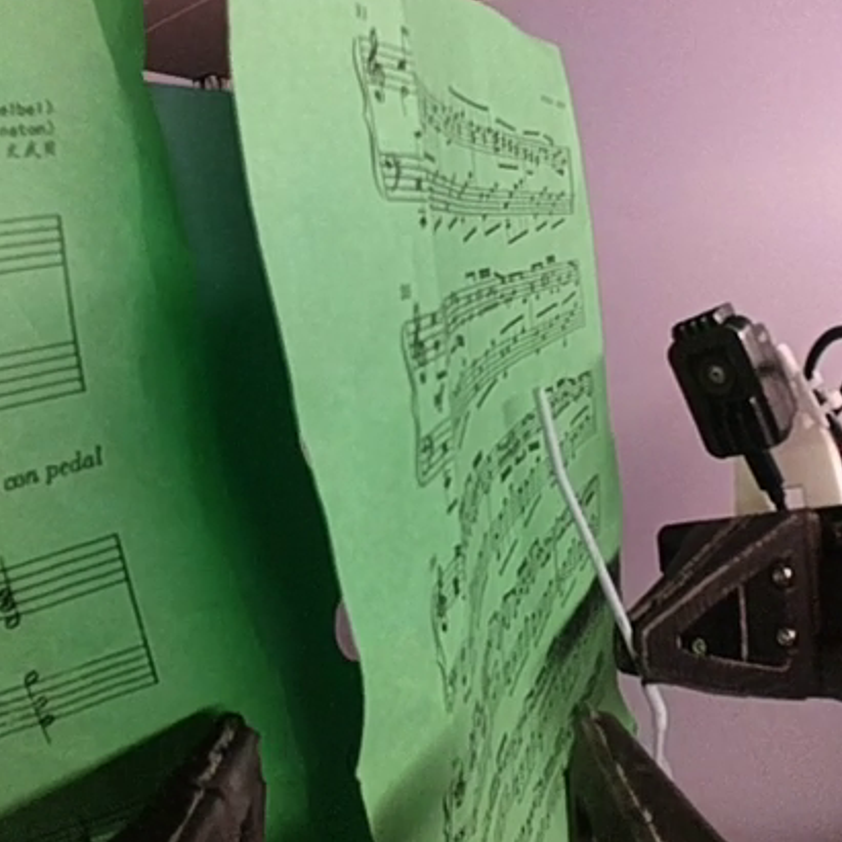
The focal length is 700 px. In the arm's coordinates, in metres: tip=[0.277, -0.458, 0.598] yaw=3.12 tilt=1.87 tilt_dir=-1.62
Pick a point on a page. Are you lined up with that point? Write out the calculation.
Page: at (11, 584)
Where the gripper would land, going straight down: (414, 744)
Offset right in the picture ≈ -0.050 m
Offset up in the picture ≈ -0.011 m (as if seen from straight overhead; perspective puts the point's pixel above the landing spot)
Picture right, in the arm's axes = (cos(yaw), sin(yaw)) = (cos(3.12), sin(3.12)) = (-1.000, 0.022)
Picture up, in the arm's axes = (-sin(yaw), cos(yaw)) = (-0.022, -1.000)
Move = offset right × picture right + offset up × picture up = -0.050 × (-1.000, 0.022) + (-0.011) × (-0.022, -1.000) = (0.050, 0.010) m
Goal = tip + move = (0.277, -0.458) + (0.050, 0.010) = (0.327, -0.448) m
Length of the move = √(0.050² + 0.010²) = 0.051 m
Lined up (within 0.02 m)? 0.051 ≥ 0.02, so no
